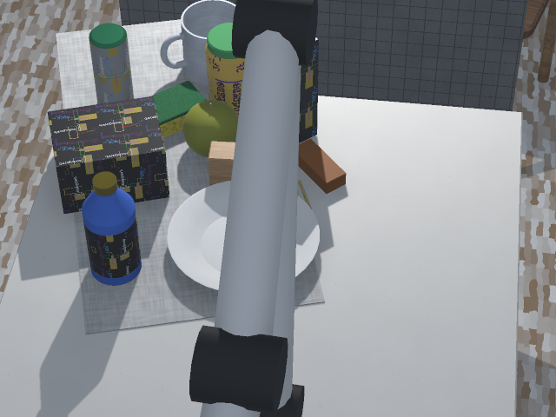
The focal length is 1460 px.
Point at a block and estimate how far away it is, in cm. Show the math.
Pixel: (320, 167)
Edges: (309, 176), (328, 157)
Size in the image = sqrt((328 - 309)^2 + (176 - 157)^2) = 27 px
Real size ≈ 3.7 cm
Distance from the camera = focal length * real size / size in the image = 1460 * 3.7 / 27 = 200.1 cm
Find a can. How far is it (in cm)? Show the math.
Pixel: (110, 63)
Edges: (106, 24), (116, 100)
Size in the image = sqrt((116 - 106)^2 + (100 - 24)^2) = 77 px
Real size ≈ 11.3 cm
Distance from the camera = focal length * real size / size in the image = 1460 * 11.3 / 77 = 214.3 cm
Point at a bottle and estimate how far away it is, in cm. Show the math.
Pixel: (111, 232)
Edges: (85, 232), (136, 224)
Size in the image = sqrt((136 - 85)^2 + (232 - 224)^2) = 52 px
Real size ≈ 6.4 cm
Distance from the camera = focal length * real size / size in the image = 1460 * 6.4 / 52 = 179.7 cm
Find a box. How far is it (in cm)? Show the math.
Pixel: (109, 148)
Edges: (56, 162), (163, 146)
Size in the image = sqrt((163 - 56)^2 + (162 - 146)^2) = 108 px
Real size ≈ 14.2 cm
Distance from the camera = focal length * real size / size in the image = 1460 * 14.2 / 108 = 192.0 cm
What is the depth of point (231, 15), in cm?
214.7
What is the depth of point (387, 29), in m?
2.438
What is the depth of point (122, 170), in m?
1.935
